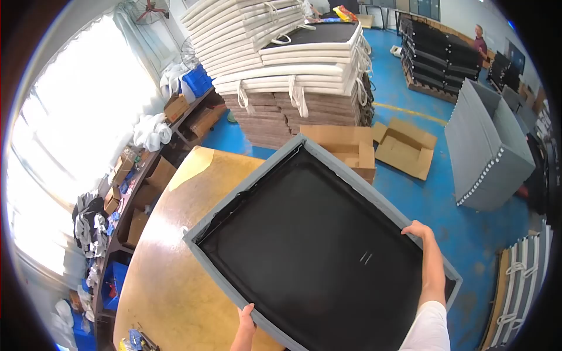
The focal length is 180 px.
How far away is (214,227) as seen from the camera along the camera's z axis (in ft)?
1.973

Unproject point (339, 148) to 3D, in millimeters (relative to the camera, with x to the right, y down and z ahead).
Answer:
(428, -269, 1306)

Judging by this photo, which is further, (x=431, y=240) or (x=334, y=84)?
(x=334, y=84)

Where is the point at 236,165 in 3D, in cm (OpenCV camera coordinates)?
(-24.2, -9.9, 92.5)

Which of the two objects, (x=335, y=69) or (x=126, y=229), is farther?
(x=126, y=229)

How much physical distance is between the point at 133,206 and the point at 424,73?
13.649 ft

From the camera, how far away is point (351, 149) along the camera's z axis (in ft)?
4.118

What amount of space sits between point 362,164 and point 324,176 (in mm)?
558

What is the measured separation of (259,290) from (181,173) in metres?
0.856

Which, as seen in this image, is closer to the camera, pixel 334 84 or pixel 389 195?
pixel 334 84

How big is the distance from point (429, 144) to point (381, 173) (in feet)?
2.183

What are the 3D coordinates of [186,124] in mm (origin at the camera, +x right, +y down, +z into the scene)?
(-1615, -993, 2587)

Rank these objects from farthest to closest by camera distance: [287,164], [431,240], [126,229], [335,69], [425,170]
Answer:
[126,229] > [425,170] > [335,69] > [287,164] > [431,240]

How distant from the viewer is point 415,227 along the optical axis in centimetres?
52.4

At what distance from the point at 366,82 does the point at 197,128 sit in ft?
7.492

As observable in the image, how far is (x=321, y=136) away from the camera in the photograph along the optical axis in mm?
1331

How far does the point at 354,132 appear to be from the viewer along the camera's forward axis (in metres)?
1.210

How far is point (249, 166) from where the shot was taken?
90.7 centimetres

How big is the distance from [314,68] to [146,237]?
1.421 meters

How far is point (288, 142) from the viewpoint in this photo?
0.708 m

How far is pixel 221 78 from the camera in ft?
3.952

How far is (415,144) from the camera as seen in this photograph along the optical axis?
4.837 feet

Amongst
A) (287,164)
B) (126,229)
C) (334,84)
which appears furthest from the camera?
(126,229)
